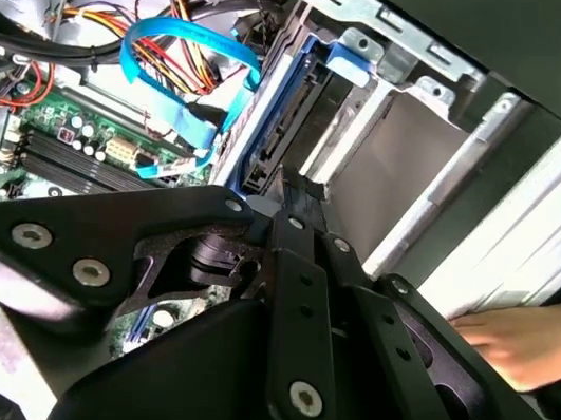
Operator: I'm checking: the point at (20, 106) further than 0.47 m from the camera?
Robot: no
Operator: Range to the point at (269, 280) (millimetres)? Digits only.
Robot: 92
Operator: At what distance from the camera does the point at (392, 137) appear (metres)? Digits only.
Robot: 0.278
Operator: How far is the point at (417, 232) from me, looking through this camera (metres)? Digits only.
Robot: 0.184
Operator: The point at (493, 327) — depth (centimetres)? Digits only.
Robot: 41.5
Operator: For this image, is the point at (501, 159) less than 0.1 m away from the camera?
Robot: no
